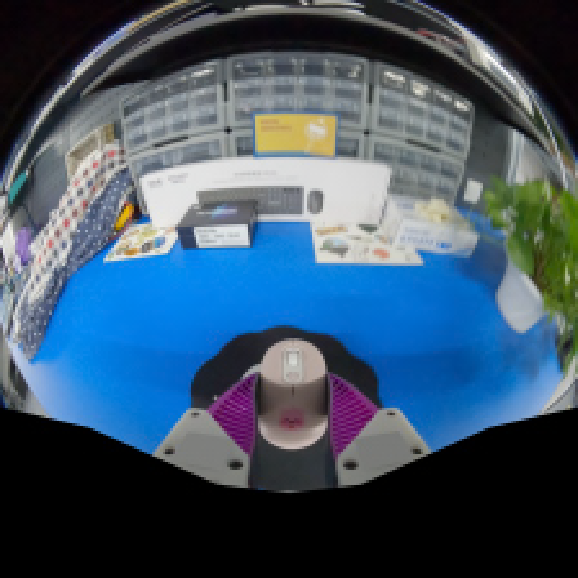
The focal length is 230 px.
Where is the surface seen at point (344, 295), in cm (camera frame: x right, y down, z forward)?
(8.2, 1.1, 33.1)

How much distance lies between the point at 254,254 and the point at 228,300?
0.369ft

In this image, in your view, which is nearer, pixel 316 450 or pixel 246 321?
pixel 316 450

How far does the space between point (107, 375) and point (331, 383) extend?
0.314 m

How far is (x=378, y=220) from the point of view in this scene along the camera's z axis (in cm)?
46.1

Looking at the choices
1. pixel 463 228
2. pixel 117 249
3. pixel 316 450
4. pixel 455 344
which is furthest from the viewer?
pixel 117 249

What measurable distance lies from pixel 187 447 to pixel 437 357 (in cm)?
30.8

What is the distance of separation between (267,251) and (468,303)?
15.32 inches

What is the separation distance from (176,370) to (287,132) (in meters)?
0.413

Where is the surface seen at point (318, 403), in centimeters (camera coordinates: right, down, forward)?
(1.9, 7.4, 13.0)

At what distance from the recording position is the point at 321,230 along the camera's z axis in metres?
0.448

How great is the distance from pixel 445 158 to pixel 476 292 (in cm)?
32.6

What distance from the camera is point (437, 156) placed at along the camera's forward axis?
14.76 inches

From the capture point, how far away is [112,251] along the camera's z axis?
0.428 metres

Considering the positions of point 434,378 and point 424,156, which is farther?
point 424,156

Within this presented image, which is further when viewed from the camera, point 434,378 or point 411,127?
point 411,127

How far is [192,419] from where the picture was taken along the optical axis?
0.287ft

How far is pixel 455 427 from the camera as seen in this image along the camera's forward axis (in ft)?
0.580

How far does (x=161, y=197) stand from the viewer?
0.420 metres

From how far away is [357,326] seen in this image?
29.3cm

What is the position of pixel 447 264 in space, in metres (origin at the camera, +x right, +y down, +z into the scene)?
(0.332, -0.050, 0.386)

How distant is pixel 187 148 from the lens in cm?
39.8

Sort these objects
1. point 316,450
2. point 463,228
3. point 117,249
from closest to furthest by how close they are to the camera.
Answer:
1. point 316,450
2. point 463,228
3. point 117,249
